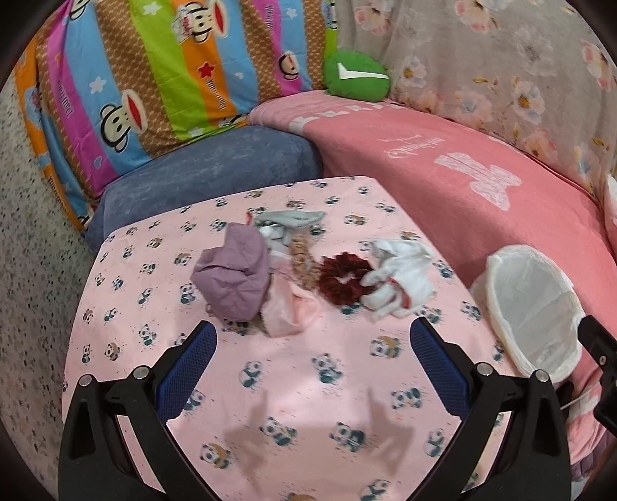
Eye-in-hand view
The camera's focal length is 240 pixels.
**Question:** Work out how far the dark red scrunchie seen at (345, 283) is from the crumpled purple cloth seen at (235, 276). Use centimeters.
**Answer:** 13

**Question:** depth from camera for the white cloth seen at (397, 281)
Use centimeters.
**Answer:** 26

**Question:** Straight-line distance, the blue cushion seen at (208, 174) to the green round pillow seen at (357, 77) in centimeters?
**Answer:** 89

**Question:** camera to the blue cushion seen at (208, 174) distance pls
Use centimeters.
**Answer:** 59

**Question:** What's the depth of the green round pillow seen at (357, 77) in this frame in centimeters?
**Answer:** 93

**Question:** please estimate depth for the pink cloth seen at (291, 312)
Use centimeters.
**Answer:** 26

